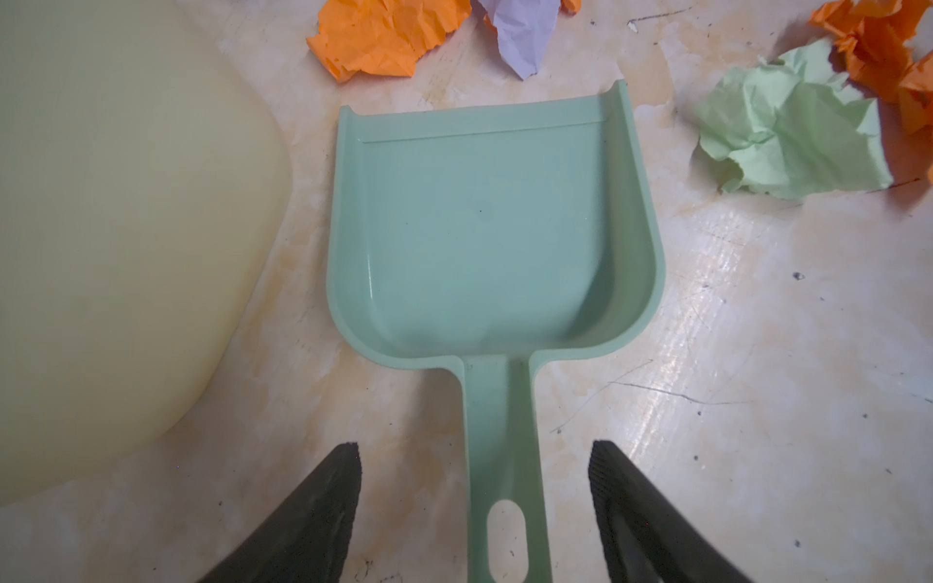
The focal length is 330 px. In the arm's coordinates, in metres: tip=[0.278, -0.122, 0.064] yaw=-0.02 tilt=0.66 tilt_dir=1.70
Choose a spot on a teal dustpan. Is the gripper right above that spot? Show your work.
Teal dustpan: at (497, 260)
Where the gripper would land: (475, 443)
Offset right in the image ~ 0.009 m
Offset up in the image ~ 0.071 m
Image right, in the arm's axes = (cos(yaw), sin(yaw)) = (cos(-0.02), sin(-0.02)) = (1.000, -0.020)
Image up, in the arm's axes = (-sin(yaw), cos(yaw)) = (0.020, 1.000)
Move = offset right * image right + offset up * image up = 0.009 * (1.000, -0.020) + 0.071 * (0.020, 1.000) = (0.010, 0.071) m
New position = tip + move = (0.278, -0.122) + (0.010, 0.071) = (0.288, -0.051) m
Distance to move = sqrt(0.010**2 + 0.071**2) = 0.072 m
Lined up (within 0.02 m)? 0.072 >= 0.02, so no
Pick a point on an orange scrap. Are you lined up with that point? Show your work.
Orange scrap: at (374, 37)
Where the gripper would land: (475, 443)
Offset right in the image ~ -0.057 m
Offset up in the image ~ 0.189 m
Image right, in the arm's axes = (cos(yaw), sin(yaw)) = (cos(-0.02), sin(-0.02)) = (1.000, -0.020)
Image up, in the arm's axes = (-sin(yaw), cos(yaw)) = (0.020, 1.000)
Move = offset right * image right + offset up * image up = -0.057 * (1.000, -0.020) + 0.189 * (0.020, 1.000) = (-0.053, 0.190) m
New position = tip + move = (0.278, -0.122) + (-0.053, 0.190) = (0.225, 0.068) m
Distance to move = sqrt((-0.053)**2 + 0.190**2) = 0.197 m
Lined up (within 0.02 m)? 0.197 >= 0.02, so no
